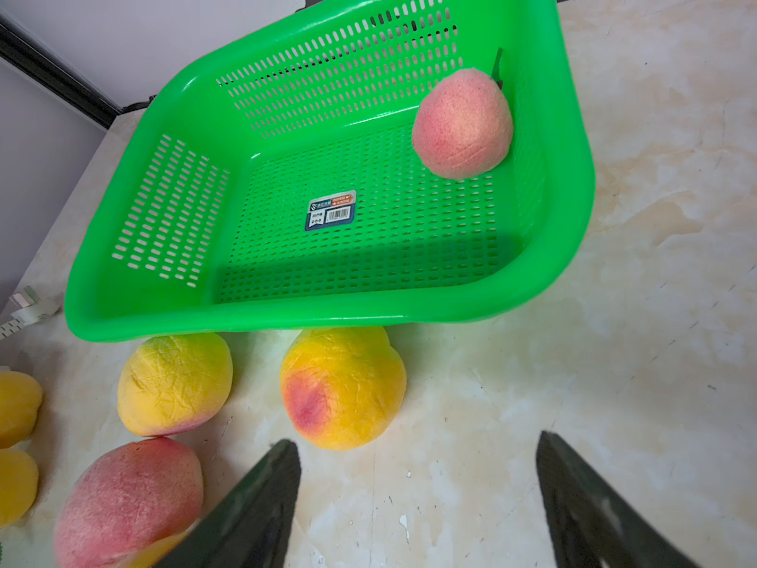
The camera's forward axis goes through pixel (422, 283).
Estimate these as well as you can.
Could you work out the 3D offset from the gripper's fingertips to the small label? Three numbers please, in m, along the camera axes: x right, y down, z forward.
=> [-0.086, -0.110, 0.223]
